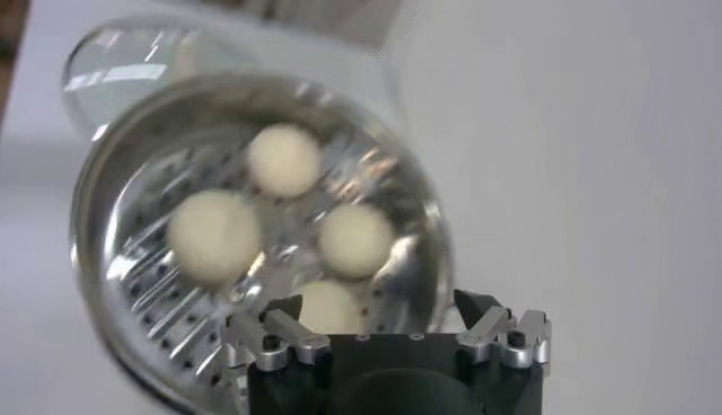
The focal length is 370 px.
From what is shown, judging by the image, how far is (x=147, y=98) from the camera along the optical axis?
0.924 feet

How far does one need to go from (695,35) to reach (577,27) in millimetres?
130

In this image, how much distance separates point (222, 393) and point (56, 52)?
0.545m

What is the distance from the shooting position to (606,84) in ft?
1.382

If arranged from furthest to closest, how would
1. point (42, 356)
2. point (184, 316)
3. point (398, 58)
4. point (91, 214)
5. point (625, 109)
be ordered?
point (398, 58)
point (625, 109)
point (42, 356)
point (184, 316)
point (91, 214)

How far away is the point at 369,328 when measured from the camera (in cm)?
36.0

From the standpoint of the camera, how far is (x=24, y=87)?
476 mm

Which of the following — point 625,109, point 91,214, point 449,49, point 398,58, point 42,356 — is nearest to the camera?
point 91,214

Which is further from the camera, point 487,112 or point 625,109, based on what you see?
point 487,112

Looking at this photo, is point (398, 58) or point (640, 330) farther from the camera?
point (398, 58)

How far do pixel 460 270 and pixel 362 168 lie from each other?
0.288 m

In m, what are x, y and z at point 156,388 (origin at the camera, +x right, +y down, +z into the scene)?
(-0.139, 0.117, 0.247)

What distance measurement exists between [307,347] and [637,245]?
38.9cm

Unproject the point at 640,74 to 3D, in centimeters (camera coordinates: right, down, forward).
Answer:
(29.5, -14.9, 39.2)

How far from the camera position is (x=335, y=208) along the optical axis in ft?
1.295

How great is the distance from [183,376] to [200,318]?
45 mm

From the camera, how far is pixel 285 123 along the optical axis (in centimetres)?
39.3

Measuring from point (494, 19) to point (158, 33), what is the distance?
0.543m

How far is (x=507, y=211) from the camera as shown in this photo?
532 millimetres

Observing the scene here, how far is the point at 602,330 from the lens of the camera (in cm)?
40.8

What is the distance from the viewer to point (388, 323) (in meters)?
0.367

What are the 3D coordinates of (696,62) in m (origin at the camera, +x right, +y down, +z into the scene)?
(0.318, -0.145, 0.352)

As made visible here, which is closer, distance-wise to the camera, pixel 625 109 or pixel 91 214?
pixel 91 214
